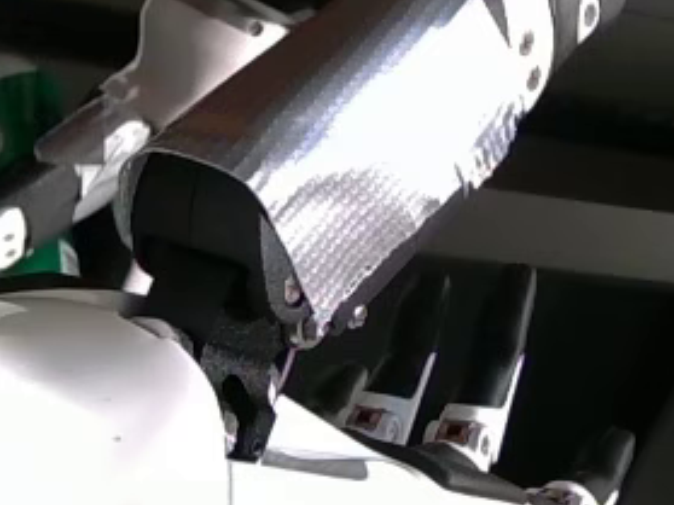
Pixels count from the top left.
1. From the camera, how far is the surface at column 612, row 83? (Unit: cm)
269.6
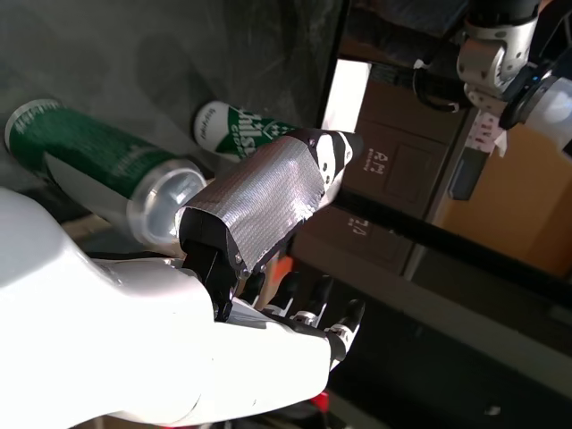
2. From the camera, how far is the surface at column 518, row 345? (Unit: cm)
198.7
